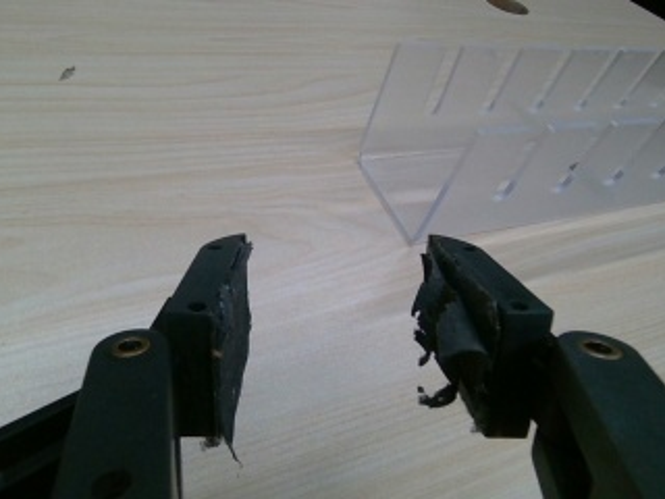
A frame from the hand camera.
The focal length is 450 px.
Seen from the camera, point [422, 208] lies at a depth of 24.5 centimeters.
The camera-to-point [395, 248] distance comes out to 22.3 centimeters.
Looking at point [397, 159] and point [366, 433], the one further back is point [397, 159].
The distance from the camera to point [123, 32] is 29.3 centimeters.
